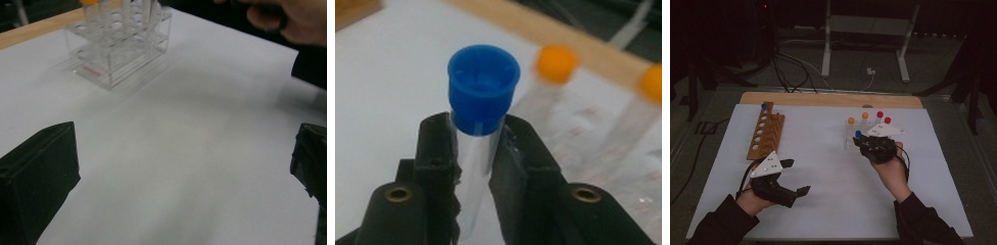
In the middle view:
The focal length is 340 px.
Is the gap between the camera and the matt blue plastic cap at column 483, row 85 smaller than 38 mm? No.
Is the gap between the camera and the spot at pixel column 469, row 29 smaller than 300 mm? No.
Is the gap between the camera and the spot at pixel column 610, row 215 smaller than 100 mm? Yes.
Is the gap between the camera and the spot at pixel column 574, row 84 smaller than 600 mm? Yes.
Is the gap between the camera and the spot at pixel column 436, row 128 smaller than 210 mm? Yes.
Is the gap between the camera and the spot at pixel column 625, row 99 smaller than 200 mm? No.
